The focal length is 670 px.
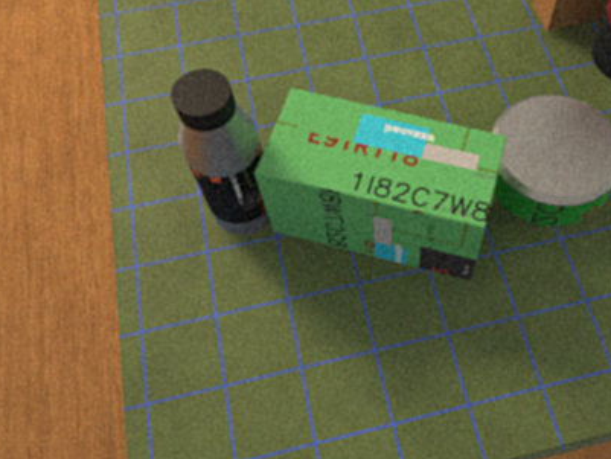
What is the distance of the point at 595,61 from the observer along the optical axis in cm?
47.2

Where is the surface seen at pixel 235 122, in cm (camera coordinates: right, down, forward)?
(-3.6, -5.6, 35.9)

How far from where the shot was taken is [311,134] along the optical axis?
383mm

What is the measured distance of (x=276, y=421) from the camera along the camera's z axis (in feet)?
1.24

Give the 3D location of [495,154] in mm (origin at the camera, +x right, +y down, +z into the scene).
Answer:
(106, -42, 363)

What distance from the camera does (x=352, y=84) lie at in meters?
0.49

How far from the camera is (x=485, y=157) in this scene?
363 mm

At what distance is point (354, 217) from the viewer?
38.2cm

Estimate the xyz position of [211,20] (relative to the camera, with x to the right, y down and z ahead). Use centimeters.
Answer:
(-7.1, -16.0, 53.0)

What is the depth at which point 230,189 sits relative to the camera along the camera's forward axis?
389 millimetres

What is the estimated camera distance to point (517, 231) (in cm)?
41.6

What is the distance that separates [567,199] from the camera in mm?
385
